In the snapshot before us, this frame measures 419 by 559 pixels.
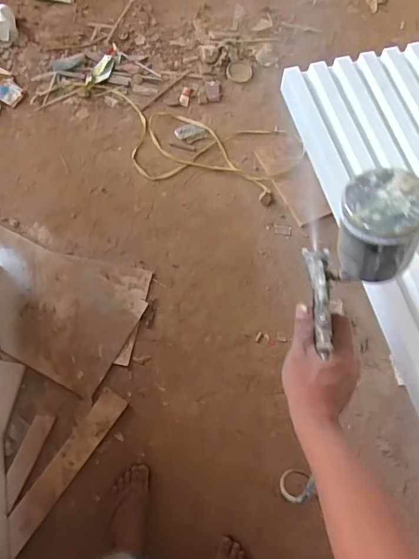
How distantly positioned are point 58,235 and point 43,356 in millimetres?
432

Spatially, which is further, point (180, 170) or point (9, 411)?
point (180, 170)

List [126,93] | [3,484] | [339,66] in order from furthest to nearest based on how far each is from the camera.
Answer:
[126,93], [3,484], [339,66]

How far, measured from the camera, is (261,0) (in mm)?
2093

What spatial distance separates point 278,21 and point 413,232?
202.3 centimetres

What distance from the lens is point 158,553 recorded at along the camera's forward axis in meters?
1.164

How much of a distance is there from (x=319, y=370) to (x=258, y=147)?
4.662 ft

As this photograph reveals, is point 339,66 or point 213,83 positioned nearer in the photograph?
point 339,66

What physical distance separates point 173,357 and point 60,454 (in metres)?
0.418

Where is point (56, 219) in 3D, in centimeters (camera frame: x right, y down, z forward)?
(-53.6, -20.9, 155.8)

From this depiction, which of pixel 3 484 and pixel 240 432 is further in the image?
pixel 240 432

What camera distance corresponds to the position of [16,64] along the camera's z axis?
181.3cm

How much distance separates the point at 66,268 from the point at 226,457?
30.92 inches

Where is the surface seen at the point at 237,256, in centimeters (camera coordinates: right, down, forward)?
(9.7, -8.1, 155.1)

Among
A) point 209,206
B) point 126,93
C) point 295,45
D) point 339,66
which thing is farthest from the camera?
point 295,45

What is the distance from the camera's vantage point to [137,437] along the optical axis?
1306mm

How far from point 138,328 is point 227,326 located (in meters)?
0.288

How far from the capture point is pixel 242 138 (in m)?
1.763

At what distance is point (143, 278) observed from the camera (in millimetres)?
1482

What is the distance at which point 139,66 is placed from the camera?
1.870m

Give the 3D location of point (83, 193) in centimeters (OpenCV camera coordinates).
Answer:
(-45.0, -30.9, 159.7)

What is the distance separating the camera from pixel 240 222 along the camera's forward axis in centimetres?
160.5

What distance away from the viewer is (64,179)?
1622 mm
